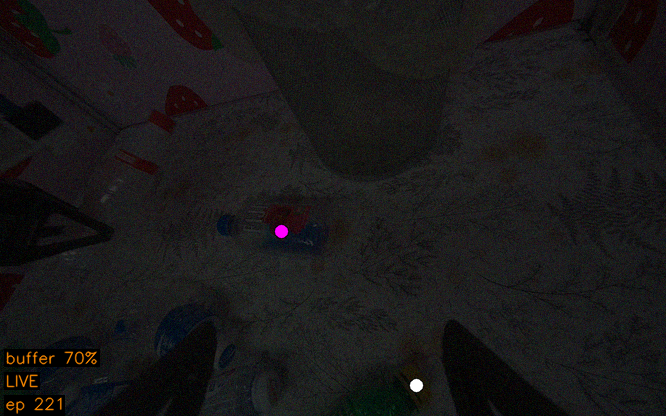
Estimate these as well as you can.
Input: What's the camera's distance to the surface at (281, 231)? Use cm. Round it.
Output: Approximately 29cm.
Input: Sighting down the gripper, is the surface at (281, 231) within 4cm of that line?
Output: No.
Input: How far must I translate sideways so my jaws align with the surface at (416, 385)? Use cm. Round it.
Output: Right 8cm.
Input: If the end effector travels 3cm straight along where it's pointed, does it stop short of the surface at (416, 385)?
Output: Yes.
